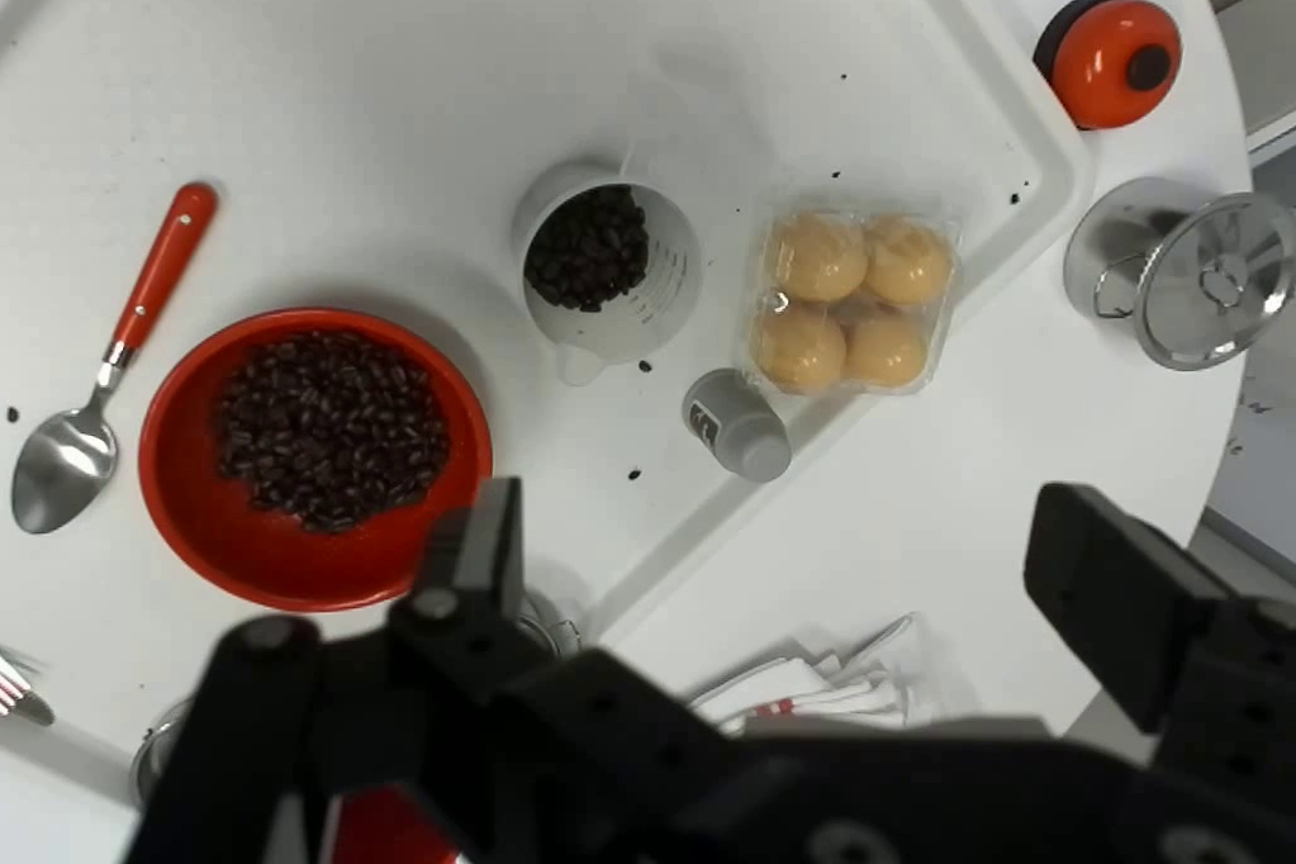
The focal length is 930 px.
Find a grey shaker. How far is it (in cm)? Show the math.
Pixel: (736, 425)
Endpoints: (697, 379), (782, 474)
Span in the image = √((782 − 697)² + (474 − 379)²) = 127 px
True span ≈ 7.4 cm
Depth = focal length × true span / span in the image = 930 × 7.4 / 127 = 54.2 cm
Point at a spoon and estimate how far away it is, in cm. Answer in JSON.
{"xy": [67, 465], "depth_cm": 47.3}
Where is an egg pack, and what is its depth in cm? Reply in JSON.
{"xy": [855, 303], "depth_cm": 50.2}
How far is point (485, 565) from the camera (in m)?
0.125
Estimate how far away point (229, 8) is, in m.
0.407
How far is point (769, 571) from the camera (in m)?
0.618
